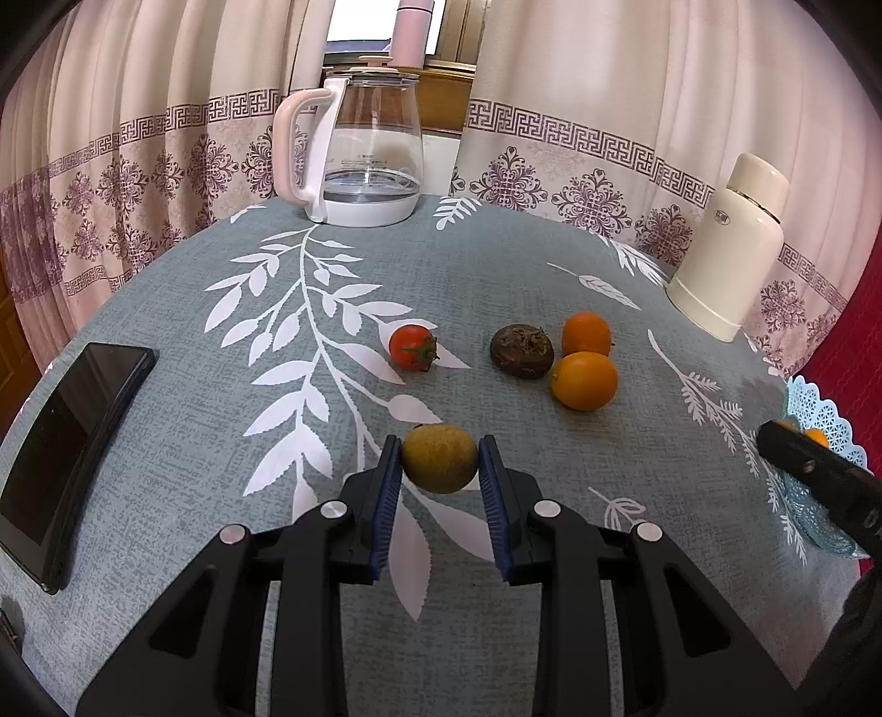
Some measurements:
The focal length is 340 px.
- If the photo were flipped vertically, which side would the cream thermos flask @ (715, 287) be on, left or right?
- right
- To shove the cream thermos flask toward the middle of the image, which side of it do you press on, right or left?
- right
- Consider two claims. First: the cream thermos flask is farther from the lens than the small tomato @ (412, 344). Second: the small tomato @ (412, 344) is farther from the lens than the cream thermos flask. Which one is correct, the second claim or the first claim?
- the first claim
